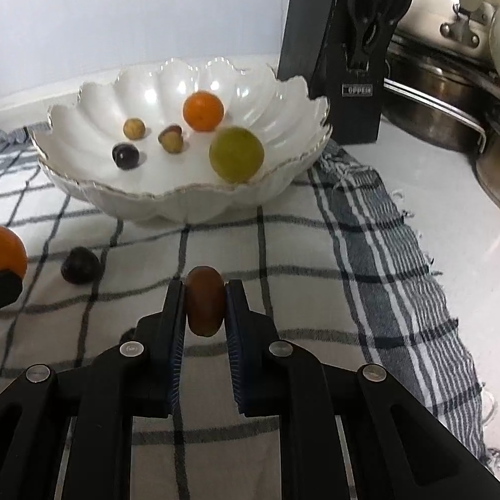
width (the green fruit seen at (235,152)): 47 millimeters
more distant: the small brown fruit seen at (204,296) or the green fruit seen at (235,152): the green fruit
